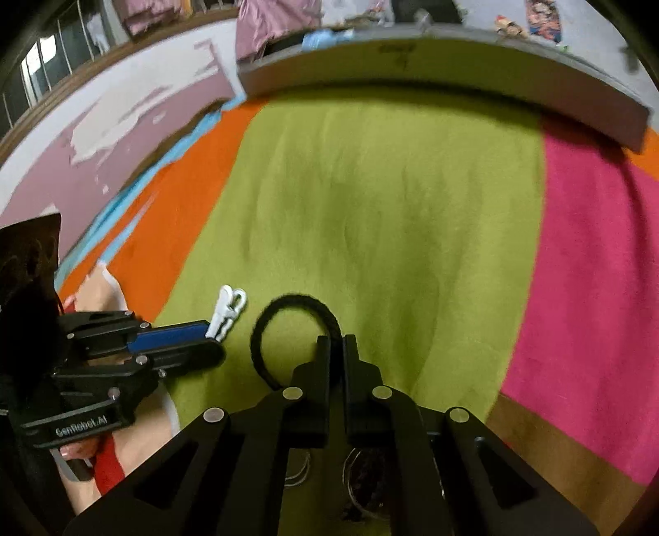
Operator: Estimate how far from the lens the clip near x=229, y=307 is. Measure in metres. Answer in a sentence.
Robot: Measured from the camera, the clip near x=229, y=307 is 0.13 metres away.
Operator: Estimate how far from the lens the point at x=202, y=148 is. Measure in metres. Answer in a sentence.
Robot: Measured from the camera, the point at x=202, y=148 is 0.21 metres away.
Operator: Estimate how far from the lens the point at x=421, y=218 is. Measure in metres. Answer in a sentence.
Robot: Measured from the camera, the point at x=421, y=218 is 0.11 metres away.
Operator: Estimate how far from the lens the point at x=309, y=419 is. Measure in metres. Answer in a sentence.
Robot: Measured from the camera, the point at x=309, y=419 is 0.07 metres away.
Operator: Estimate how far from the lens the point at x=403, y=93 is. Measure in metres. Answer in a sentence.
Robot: Measured from the camera, the point at x=403, y=93 is 0.12 metres away.
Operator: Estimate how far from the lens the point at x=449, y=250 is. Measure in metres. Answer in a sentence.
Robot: Measured from the camera, the point at x=449, y=250 is 0.10 metres away.
